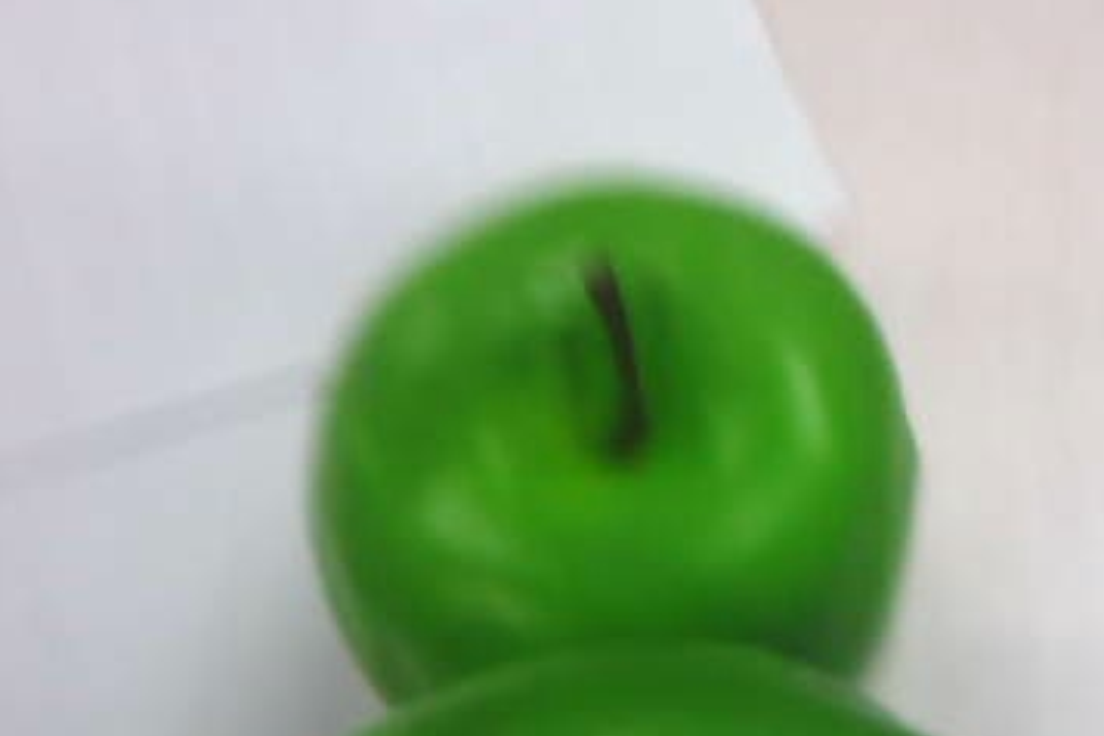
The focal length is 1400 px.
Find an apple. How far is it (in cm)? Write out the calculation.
Position in the image: (613, 422)
Opposite edges: (320, 451), (904, 415)
Size in the image = √((904 − 320)² + (451 − 415)²) = 585 px
True size ≈ 7.1 cm
Depth = focal length × true size ÷ size in the image = 1400 × 7.1 ÷ 585 = 17.0 cm
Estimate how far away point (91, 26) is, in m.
0.27
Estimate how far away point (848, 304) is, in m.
0.17
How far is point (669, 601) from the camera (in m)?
0.16
